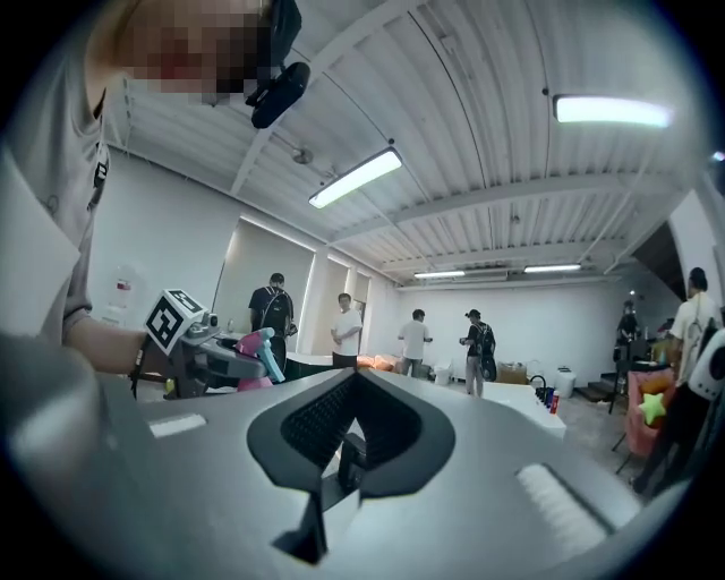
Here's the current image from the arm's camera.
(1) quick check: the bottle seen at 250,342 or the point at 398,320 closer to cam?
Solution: The bottle seen at 250,342.
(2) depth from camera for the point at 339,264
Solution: 3.82 m.
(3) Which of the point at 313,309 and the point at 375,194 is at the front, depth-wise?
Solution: The point at 375,194.
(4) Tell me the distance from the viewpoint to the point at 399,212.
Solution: 2.32 m.
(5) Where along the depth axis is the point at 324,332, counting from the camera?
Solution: 3.40 m.
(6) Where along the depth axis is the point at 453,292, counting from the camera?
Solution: 4.24 m.
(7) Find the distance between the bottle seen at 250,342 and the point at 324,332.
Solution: 3.35 m.
